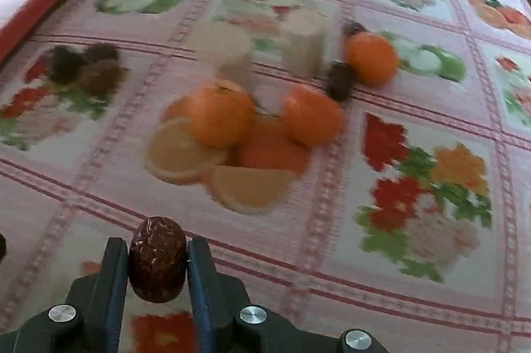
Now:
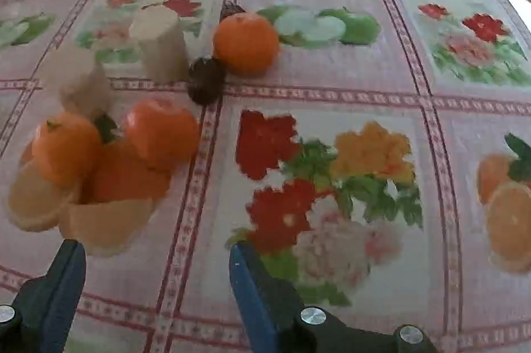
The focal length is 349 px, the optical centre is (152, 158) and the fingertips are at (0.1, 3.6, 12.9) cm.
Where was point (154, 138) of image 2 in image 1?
[316, 120]
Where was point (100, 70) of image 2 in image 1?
[252, 51]
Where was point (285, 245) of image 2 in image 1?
[398, 226]
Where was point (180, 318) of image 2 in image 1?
[318, 276]
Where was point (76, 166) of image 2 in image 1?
[235, 131]
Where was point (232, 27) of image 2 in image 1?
[366, 42]
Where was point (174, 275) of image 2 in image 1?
[314, 238]
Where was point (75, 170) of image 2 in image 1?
[232, 134]
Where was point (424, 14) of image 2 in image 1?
[500, 65]
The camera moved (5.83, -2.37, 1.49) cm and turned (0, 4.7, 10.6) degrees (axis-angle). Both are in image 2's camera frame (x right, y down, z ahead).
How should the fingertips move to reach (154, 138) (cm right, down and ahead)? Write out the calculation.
Same point in image 1: (316, 120)
Lens distortion: too large to triangulate
Depth by eye ~ 14.5 cm
Right of the camera = (x - centre x) * depth / focal length = (154 - 152) * 14.5 / 349 = 0.1 cm
Down from the camera = (y - centre y) * depth / focal length = (138 - 158) * 14.5 / 349 = -0.8 cm
From the fingertips = (right, down, depth) - fingertips = (0.1, -0.8, 14.5) - (0.1, 3.6, 12.9) = (0.0, -4.4, 1.6) cm
Would closing now pinch that exact spot? no
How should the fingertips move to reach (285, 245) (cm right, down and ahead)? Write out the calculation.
Same point in image 1: (398, 226)
Lens distortion: too large to triangulate
Depth by eye ~ 13.2 cm
Right of the camera ~ 5.4 cm
Down from the camera ~ 3.6 cm
From the fingertips = (right, down, depth) - fingertips = (5.4, 3.6, 13.2) - (0.1, 3.6, 12.9) = (5.3, 0.0, 0.3) cm
Would closing now pinch that exact spot? no
